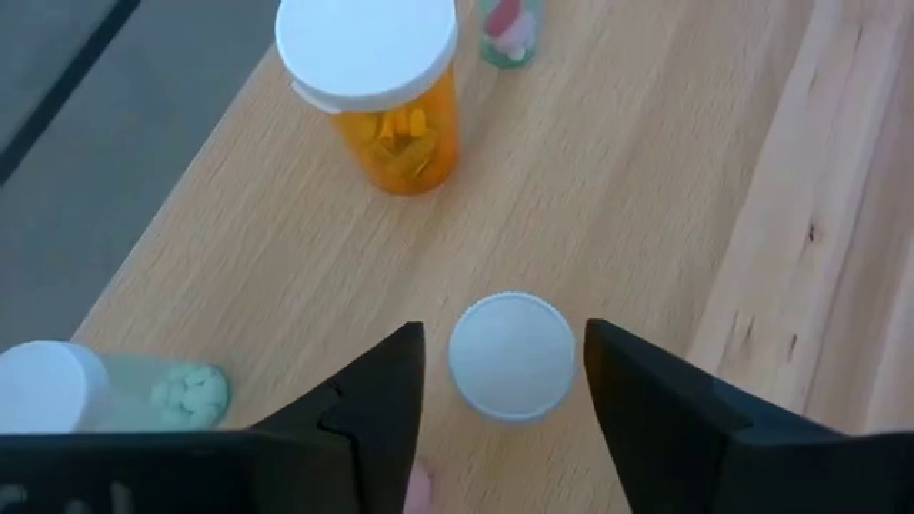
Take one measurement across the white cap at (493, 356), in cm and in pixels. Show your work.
Real span ≈ 2.6 cm
Endpoints: (449, 356), (574, 356)
Span in pixels = 574 − 449 = 125 px
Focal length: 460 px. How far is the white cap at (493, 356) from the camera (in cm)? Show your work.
Depth = focal length × real span / span in pixels = 460 × 2.6 / 125 = 9.6 cm
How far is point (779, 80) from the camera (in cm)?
33.1
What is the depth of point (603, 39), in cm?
17.8
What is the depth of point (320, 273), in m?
0.162
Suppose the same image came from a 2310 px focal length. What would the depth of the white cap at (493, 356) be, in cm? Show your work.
Depth = focal length × real span / span in pixels = 2310 × 2.6 / 125 = 48.0 cm
